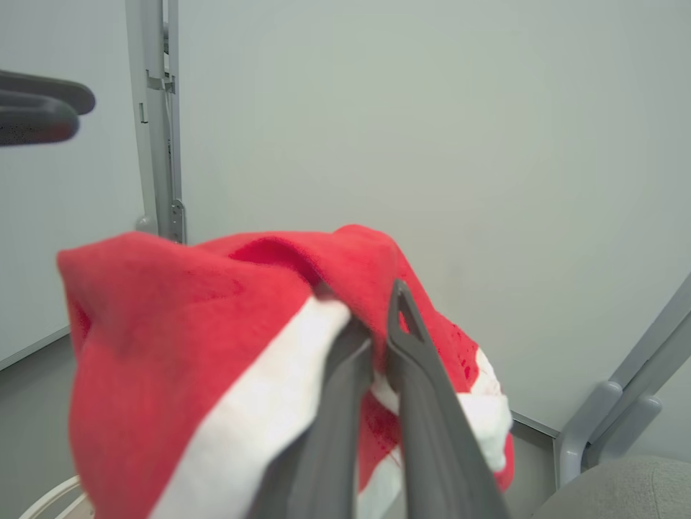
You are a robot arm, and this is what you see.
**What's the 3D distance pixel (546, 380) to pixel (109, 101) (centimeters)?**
90.3

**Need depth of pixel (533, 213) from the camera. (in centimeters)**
54.0

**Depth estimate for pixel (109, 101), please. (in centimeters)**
58.7

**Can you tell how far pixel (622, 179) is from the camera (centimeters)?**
47.3

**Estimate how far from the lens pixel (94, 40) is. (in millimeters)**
533

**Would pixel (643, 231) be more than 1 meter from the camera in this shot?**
Nope.

